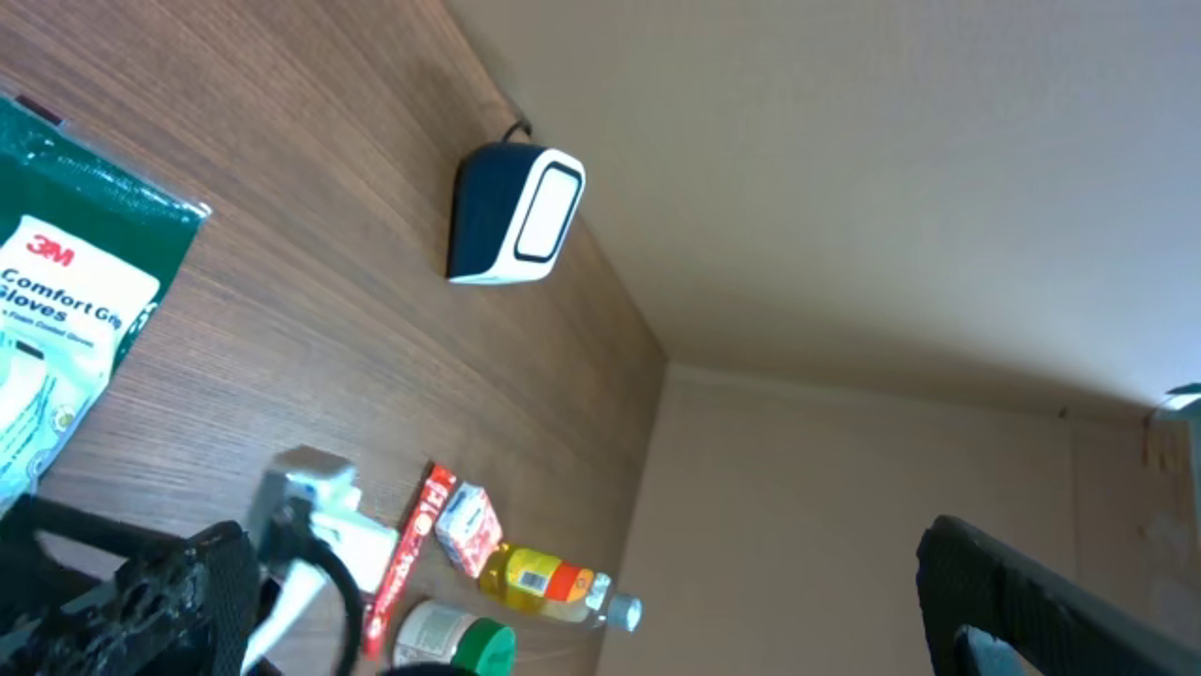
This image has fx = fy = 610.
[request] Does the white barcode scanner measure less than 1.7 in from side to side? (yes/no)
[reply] no
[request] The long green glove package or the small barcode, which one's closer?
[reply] long green glove package
